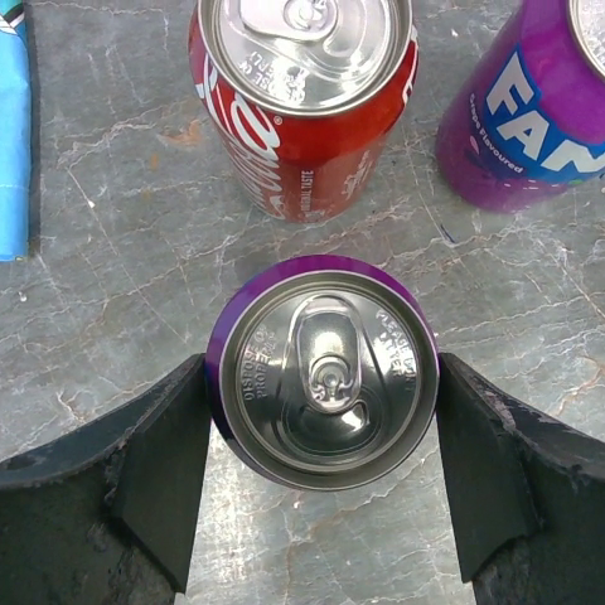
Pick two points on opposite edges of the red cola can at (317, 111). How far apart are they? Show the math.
Real size ≈ 5.4 cm
Endpoints: (208, 111), (402, 111)
Size in pixels = 402 − 208 = 194 px
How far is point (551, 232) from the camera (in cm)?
24.3
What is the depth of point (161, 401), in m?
0.106
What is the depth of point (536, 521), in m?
0.075
